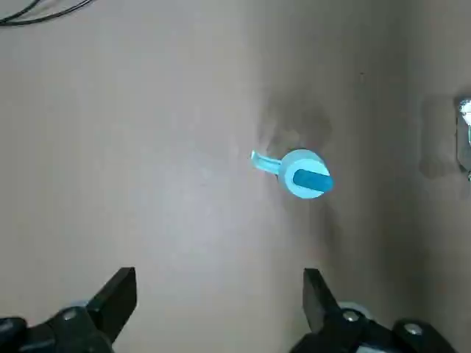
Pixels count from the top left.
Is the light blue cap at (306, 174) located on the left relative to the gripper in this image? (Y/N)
N.
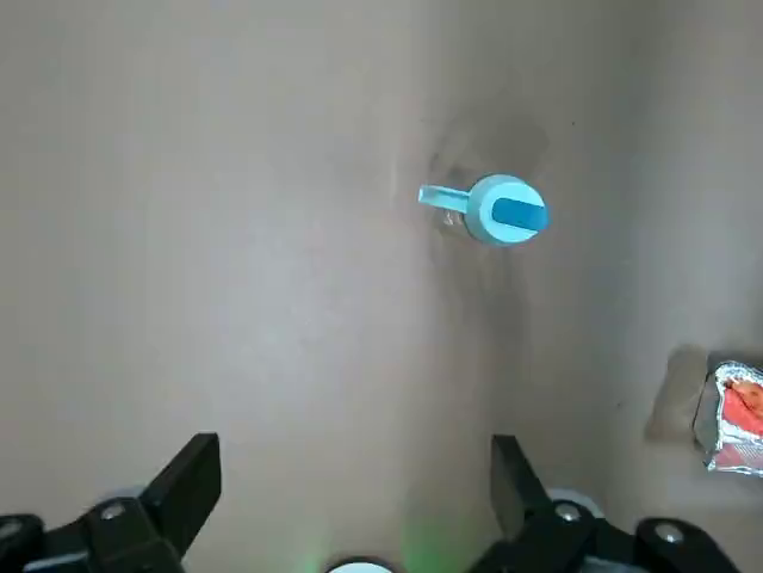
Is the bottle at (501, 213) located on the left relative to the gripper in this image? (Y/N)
N.
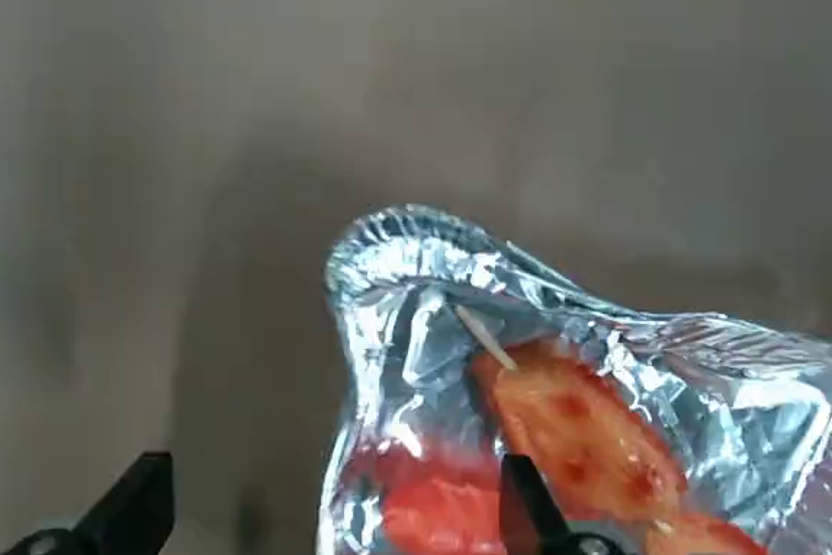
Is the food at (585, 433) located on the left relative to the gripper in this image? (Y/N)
N.
